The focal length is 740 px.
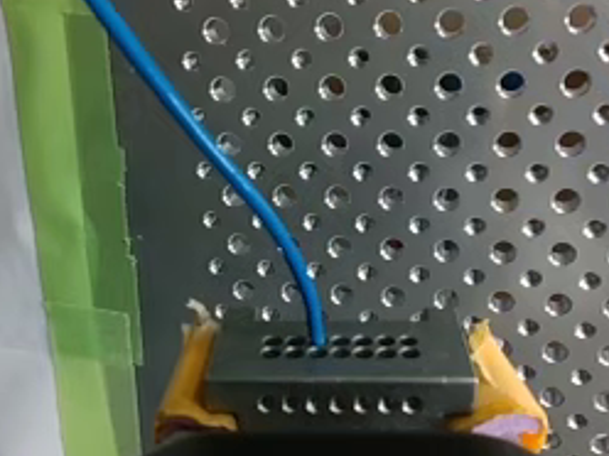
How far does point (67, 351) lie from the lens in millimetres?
328

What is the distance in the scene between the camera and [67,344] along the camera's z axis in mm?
326

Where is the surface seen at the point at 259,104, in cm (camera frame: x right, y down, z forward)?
(-1.6, -4.4, 26.5)

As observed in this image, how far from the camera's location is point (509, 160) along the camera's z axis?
9.94 inches

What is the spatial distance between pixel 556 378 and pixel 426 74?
12.6 centimetres

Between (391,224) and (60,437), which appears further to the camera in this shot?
(60,437)

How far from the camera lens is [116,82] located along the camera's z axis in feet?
0.90

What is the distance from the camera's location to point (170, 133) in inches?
10.91

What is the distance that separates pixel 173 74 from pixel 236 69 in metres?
0.02

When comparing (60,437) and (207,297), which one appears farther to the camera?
(60,437)

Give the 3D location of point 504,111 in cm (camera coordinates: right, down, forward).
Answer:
(6.7, -3.9, 24.7)

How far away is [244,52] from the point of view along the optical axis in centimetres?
26.0

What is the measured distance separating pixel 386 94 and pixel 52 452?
0.23 m

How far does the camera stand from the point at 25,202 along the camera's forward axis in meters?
0.31

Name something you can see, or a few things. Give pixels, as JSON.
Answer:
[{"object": "dark connector", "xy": [342, 368]}, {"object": "blue cable", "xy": [197, 140]}]

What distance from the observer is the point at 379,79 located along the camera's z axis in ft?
0.83

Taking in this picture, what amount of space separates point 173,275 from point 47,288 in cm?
5.8

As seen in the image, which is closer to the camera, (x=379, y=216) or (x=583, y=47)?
(x=583, y=47)
